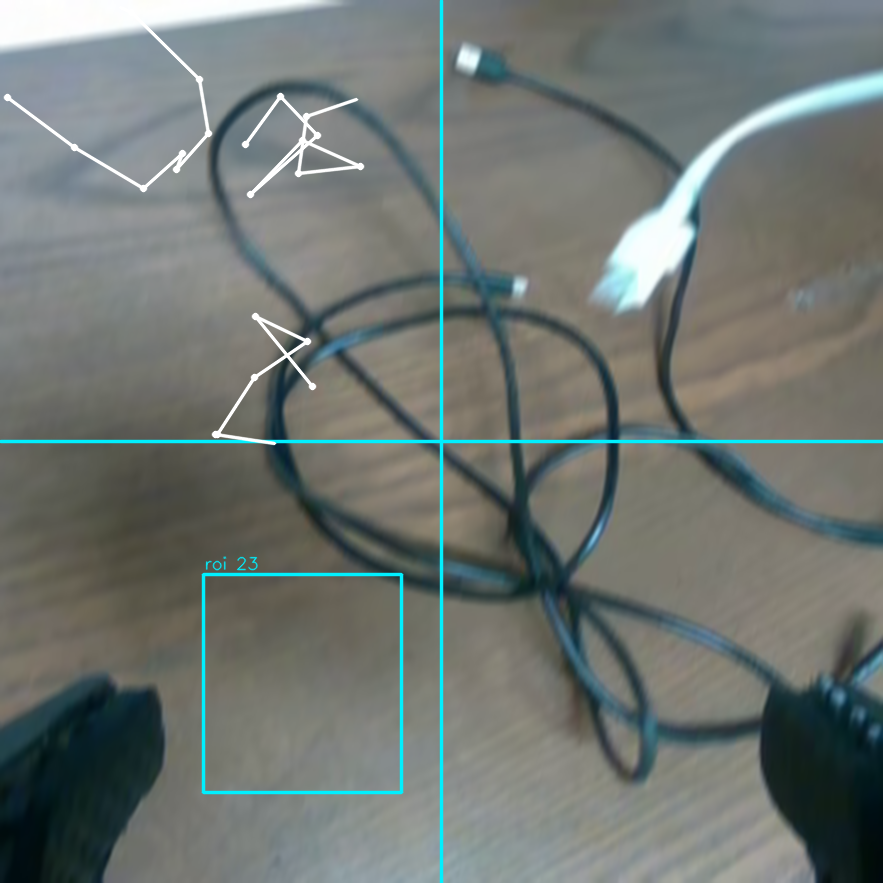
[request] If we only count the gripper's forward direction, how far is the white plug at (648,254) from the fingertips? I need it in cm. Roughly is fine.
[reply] 39 centimetres
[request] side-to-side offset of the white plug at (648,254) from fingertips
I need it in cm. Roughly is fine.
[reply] 10 centimetres to the right
